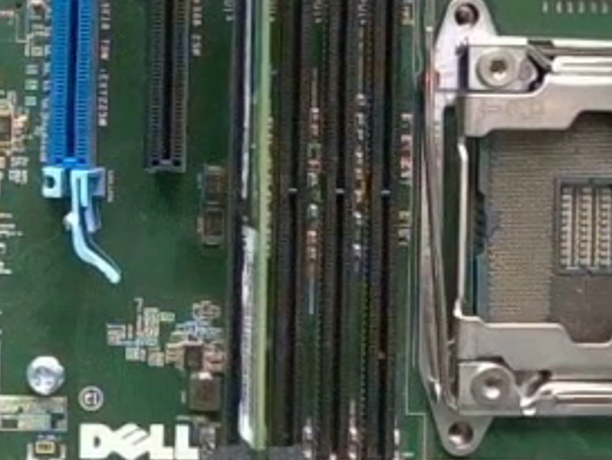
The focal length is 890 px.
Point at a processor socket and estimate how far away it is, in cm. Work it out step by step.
Location: (588, 214)
Endpoints: (588, 415), (591, 40)
Span in pixels = sqrt((591 - 588)**2 + (415 - 40)**2) = 375 px
Actual span ~ 8.3 cm
Depth = focal length * actual span / span in pixels = 890 * 8.3 / 375 = 19.7 cm
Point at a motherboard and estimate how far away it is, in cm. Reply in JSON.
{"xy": [16, 337], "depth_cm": 19.6}
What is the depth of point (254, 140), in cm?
19.2
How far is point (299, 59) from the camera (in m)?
0.20
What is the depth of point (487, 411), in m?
0.19
